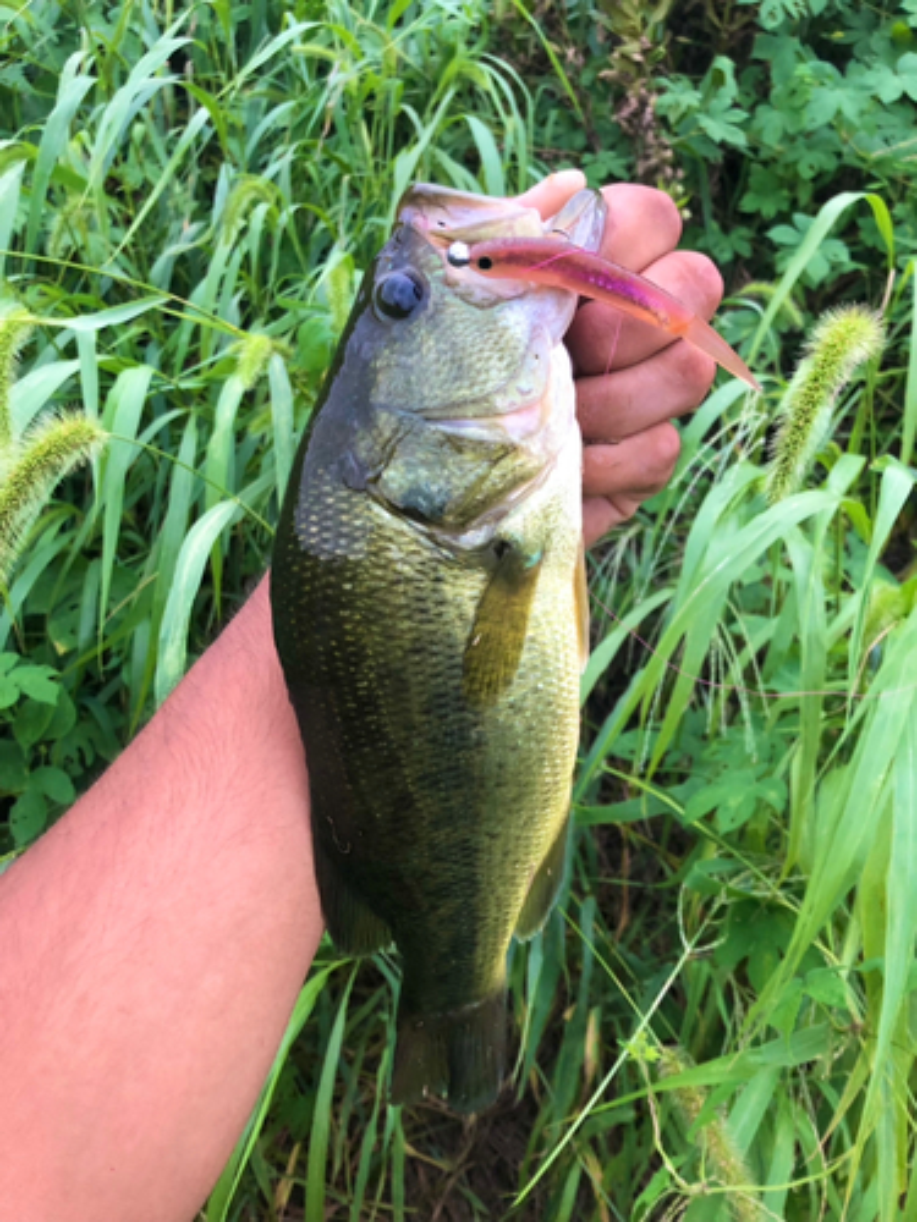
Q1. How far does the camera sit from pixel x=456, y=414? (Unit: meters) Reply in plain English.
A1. Pixel x=456, y=414 appears at a camera distance of 0.375 m.

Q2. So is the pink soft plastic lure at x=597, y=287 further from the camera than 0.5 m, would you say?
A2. no

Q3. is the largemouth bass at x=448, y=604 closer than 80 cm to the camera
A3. yes

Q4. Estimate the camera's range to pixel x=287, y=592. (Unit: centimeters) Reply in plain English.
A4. From the viewpoint of this photo, pixel x=287, y=592 is 36.4 cm away.

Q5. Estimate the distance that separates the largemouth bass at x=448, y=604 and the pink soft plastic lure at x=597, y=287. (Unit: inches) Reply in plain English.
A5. The distance separating the largemouth bass at x=448, y=604 and the pink soft plastic lure at x=597, y=287 is roughly 3.6 in.

